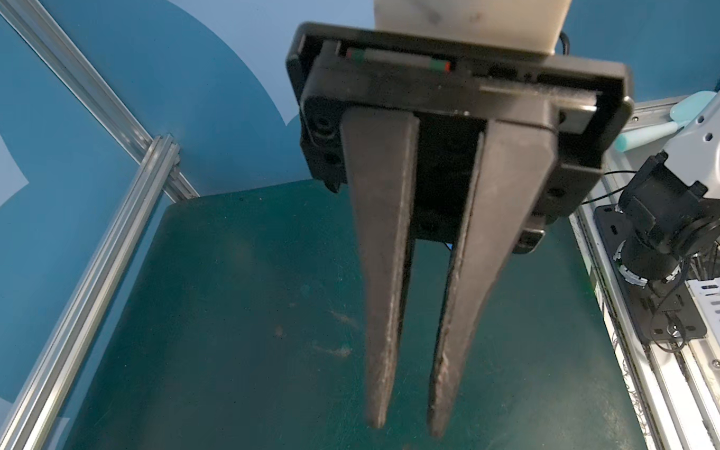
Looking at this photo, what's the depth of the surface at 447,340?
8.7 cm.

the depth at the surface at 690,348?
34.0 cm.

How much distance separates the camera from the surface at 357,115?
10.9 cm.

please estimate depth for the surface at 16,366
47.4 cm.

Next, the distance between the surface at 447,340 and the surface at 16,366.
59.5 cm.

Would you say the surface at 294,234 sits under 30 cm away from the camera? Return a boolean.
False

